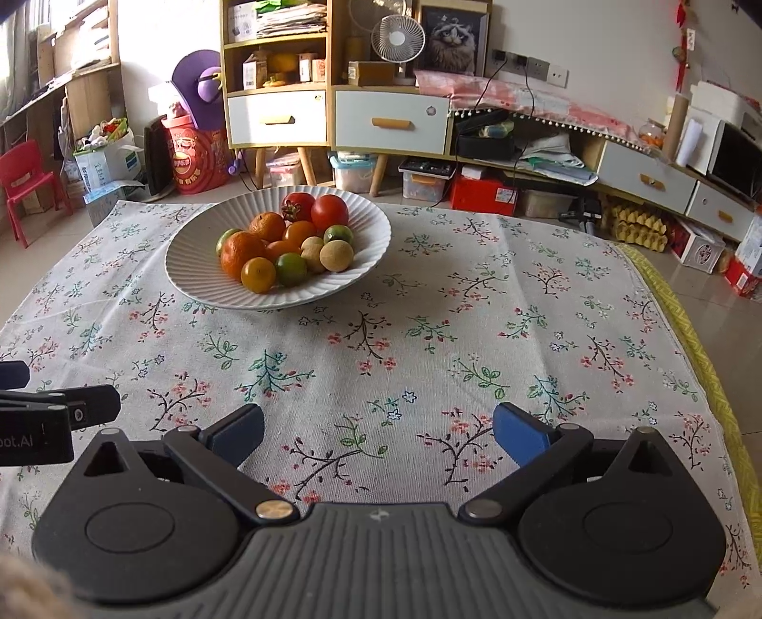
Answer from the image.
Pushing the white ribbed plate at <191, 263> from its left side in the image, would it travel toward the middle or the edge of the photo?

the middle

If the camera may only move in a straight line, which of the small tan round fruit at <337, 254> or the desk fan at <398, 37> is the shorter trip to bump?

the small tan round fruit

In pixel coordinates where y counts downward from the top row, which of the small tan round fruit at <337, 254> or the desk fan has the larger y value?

the small tan round fruit

